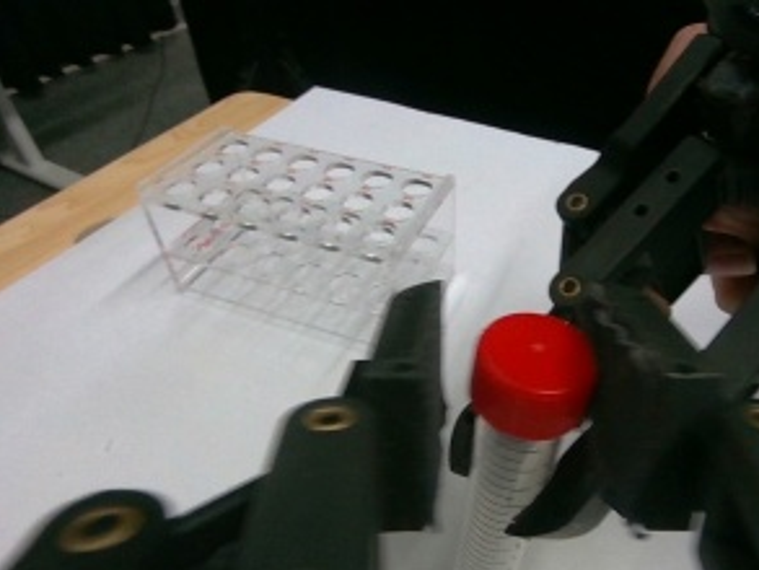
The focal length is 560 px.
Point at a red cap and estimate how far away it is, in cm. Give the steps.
Pixel: (534, 374)
Edge pixels: (533, 314), (533, 439)
Apparent size = 439 - 314 = 125 px
Real size ~ 2.2 cm
Distance = focal length * real size / apparent size = 560 * 2.2 / 125 = 9.9 cm
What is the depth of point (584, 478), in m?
0.11
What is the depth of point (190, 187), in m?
0.31
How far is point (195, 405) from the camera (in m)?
0.29
